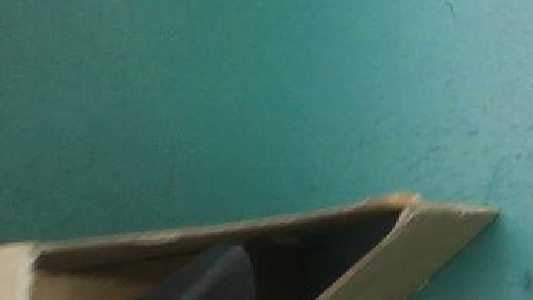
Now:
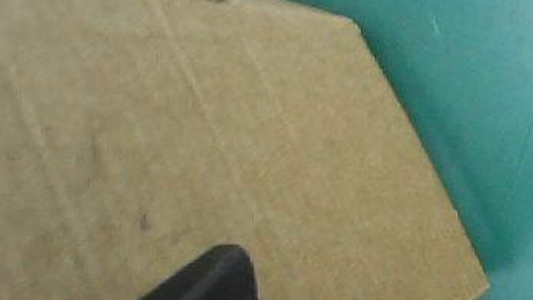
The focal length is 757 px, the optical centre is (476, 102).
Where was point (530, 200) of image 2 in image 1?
out of view
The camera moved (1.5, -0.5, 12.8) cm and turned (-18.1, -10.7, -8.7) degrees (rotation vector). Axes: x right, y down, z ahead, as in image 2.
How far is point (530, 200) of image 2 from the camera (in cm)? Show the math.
Same point in image 1: out of view, so can't triangulate
Depth ≈ 25.5 cm
